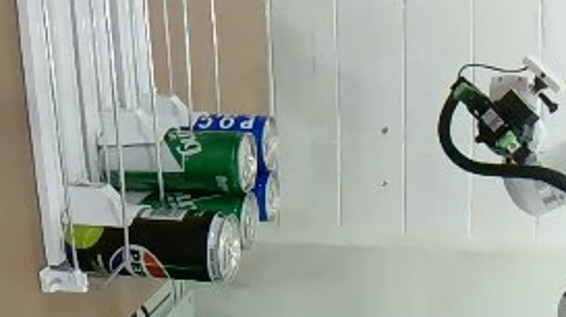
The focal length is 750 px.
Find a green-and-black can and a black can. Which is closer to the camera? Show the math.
Green-and-black can: pixel (202, 162), depth ≈ 62.3 cm
Black can: pixel (179, 245), depth ≈ 56.4 cm
Depths: 56.4 < 62.3
Closer to the camera: black can
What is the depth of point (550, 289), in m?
1.890
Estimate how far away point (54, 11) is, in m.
0.578
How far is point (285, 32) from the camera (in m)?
2.085
